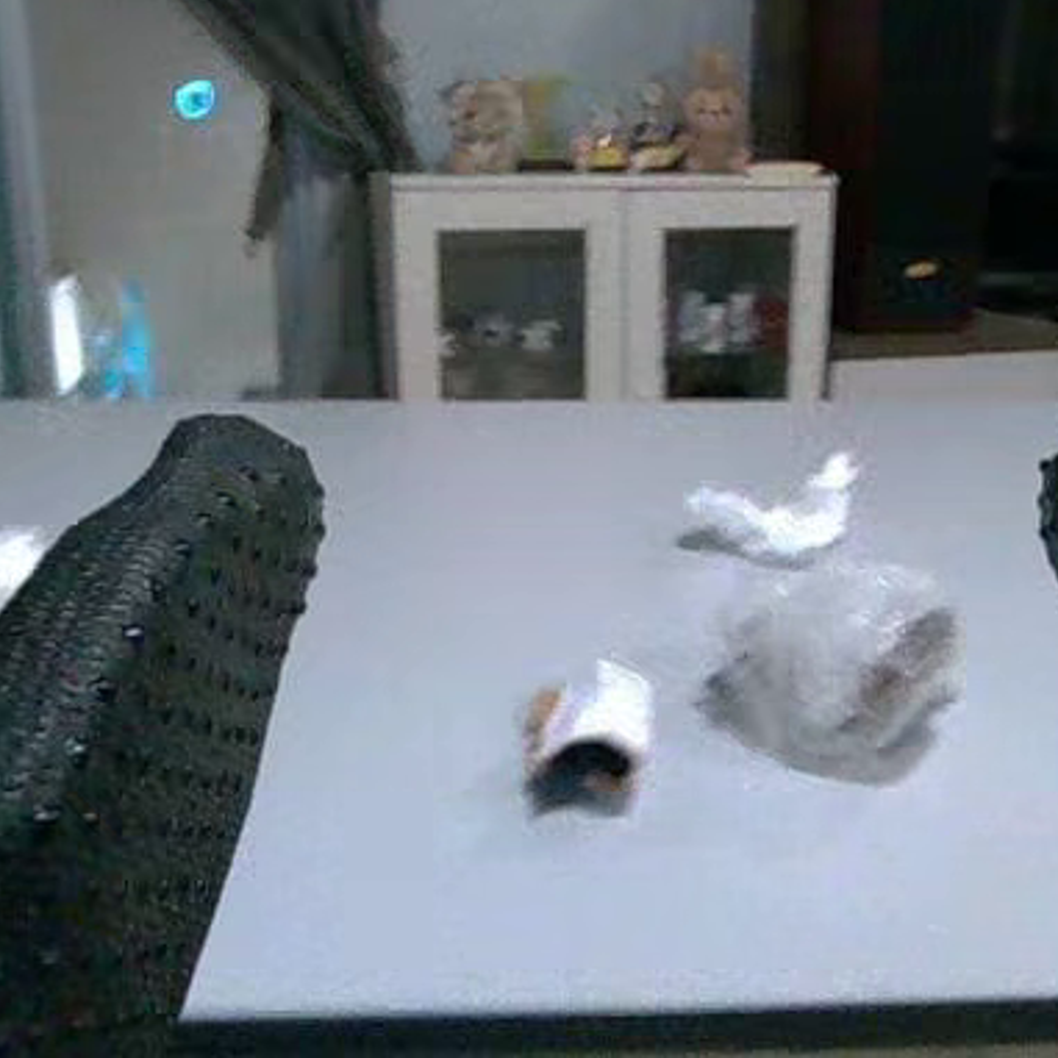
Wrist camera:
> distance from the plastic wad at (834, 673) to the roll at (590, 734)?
Roughly 8.9 cm
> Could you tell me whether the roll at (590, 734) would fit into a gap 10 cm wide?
Yes
